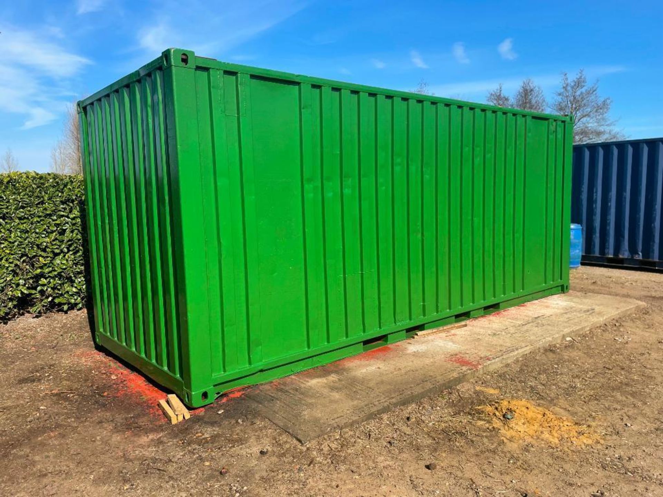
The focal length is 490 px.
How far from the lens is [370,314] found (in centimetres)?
488

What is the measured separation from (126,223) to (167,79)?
146 cm

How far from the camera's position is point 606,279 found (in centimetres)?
969

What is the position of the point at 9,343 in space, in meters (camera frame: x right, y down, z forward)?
(-3.82, 1.13, 5.80)

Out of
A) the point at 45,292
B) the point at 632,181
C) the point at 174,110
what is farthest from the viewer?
the point at 632,181

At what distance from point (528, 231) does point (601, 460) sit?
4.01 meters

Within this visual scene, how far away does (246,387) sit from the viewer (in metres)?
4.13

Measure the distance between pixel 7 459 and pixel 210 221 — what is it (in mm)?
2046

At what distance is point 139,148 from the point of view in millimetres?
3965

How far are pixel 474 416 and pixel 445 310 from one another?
1.99 metres

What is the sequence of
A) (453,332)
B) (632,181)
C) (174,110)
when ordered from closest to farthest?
(174,110) < (453,332) < (632,181)

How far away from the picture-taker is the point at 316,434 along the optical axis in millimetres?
3361

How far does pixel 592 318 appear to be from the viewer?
20.3 feet

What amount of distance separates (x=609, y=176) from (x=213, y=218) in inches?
402

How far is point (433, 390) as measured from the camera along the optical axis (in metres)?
4.08

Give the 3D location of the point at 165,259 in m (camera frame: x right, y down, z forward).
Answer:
(-1.29, 0.09, 3.79)

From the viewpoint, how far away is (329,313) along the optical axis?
14.9 ft

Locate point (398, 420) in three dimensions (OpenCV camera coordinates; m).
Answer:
(0.50, 1.29, 3.67)

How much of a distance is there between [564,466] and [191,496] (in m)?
2.28

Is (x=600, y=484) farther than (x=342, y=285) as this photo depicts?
No

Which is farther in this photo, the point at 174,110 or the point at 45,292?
the point at 45,292

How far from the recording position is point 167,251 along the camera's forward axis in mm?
3736

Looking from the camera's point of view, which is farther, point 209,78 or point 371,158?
point 371,158
